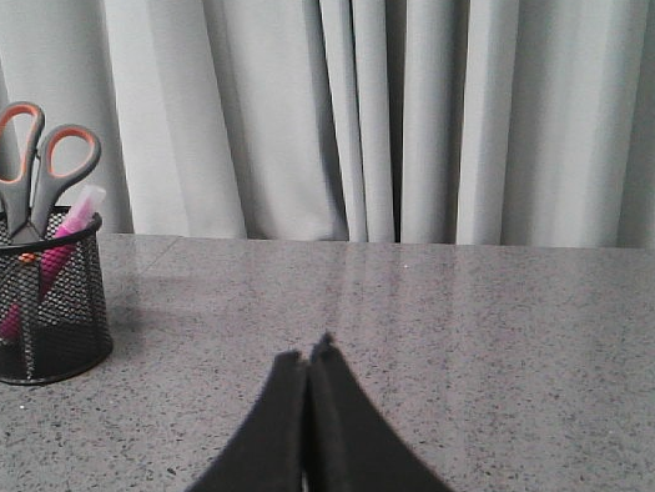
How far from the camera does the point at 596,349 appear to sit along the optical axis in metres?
0.438

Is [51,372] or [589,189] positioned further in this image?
[589,189]

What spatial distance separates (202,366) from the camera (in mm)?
417

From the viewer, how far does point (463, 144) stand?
62.2 cm

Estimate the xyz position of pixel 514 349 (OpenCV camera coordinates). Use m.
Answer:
(0.131, 0.072, 0.437)

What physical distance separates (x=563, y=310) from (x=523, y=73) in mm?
248

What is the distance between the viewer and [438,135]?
2.044ft

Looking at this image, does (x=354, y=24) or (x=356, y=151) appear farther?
(x=356, y=151)

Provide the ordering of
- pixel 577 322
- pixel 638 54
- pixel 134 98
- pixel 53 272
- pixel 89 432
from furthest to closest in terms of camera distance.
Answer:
pixel 134 98
pixel 638 54
pixel 577 322
pixel 53 272
pixel 89 432

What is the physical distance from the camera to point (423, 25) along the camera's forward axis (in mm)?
577

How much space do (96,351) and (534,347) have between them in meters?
0.306

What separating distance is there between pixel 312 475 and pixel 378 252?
53.6 cm

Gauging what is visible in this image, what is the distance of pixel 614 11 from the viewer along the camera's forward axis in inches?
21.90

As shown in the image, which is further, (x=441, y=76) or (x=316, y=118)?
(x=316, y=118)

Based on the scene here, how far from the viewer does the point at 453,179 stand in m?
0.651

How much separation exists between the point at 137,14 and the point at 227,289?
289 mm

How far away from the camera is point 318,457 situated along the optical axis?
0.285 feet

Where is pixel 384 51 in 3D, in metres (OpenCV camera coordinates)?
(0.057, -0.191, 0.601)

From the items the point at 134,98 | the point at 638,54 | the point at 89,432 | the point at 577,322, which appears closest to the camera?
the point at 89,432

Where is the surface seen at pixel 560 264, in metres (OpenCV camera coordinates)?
(0.221, 0.017, 0.589)

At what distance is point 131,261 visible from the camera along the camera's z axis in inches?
23.86

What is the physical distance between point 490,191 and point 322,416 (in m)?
0.578

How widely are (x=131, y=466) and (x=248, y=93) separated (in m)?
0.435
